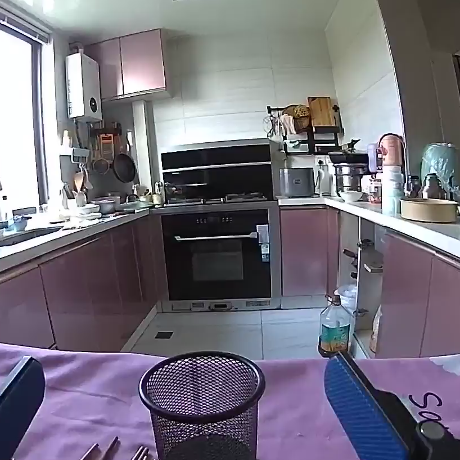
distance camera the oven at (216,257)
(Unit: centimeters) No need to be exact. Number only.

250

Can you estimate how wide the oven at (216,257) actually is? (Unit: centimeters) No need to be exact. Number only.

83

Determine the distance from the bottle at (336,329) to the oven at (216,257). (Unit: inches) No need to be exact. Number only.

42

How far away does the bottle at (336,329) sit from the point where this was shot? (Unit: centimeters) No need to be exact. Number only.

169

